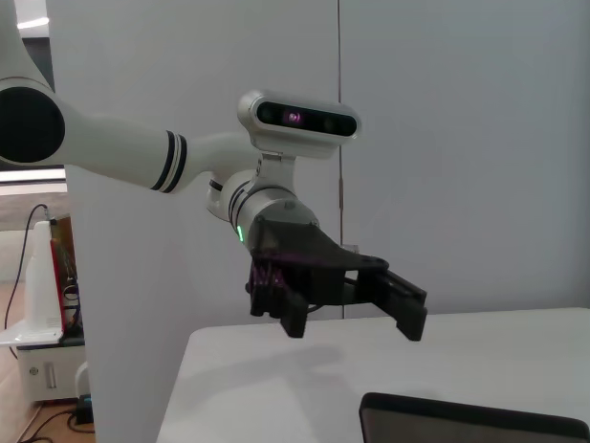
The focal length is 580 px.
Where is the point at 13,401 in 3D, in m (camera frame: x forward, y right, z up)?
(2.284, -1.091, -0.699)

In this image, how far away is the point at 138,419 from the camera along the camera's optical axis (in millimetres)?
907

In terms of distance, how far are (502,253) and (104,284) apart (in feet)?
1.939

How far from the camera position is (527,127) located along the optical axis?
819 mm

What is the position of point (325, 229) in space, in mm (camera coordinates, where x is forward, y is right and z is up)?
(848, 45, -11)

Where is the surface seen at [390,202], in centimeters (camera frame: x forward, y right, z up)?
(84.0, 13.9, 2.8)

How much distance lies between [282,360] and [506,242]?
0.378 meters

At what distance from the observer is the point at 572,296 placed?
2.860ft

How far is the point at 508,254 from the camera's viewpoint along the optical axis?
0.858 metres

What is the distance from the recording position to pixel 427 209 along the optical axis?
0.843 meters

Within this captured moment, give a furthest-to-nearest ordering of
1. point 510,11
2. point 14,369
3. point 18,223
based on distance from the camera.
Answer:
point 18,223, point 14,369, point 510,11

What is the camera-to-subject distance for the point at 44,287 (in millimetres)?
2101

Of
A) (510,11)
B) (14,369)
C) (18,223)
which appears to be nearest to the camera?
(510,11)

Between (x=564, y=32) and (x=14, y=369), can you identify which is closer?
(x=564, y=32)

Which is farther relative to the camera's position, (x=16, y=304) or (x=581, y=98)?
(x=16, y=304)

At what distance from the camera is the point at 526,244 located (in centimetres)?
85.5

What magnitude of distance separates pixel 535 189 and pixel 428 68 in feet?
0.774

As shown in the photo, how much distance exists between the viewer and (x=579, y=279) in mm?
867

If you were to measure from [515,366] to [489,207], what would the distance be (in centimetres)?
24.6

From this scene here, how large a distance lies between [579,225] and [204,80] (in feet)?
1.896

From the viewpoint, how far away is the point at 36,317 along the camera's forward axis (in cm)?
213.2

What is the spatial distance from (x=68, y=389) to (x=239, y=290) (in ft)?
5.340

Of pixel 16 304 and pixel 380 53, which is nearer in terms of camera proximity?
pixel 380 53
